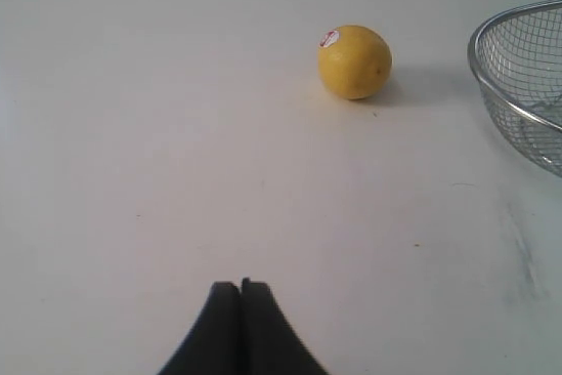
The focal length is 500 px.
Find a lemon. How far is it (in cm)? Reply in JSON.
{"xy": [354, 61], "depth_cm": 38.2}
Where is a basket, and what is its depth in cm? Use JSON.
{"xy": [511, 75], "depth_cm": 39.9}
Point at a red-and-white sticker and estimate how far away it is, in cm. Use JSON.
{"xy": [329, 38], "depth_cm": 39.9}
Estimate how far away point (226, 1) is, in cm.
57.2
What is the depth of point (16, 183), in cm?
34.5
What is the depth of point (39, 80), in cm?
45.2
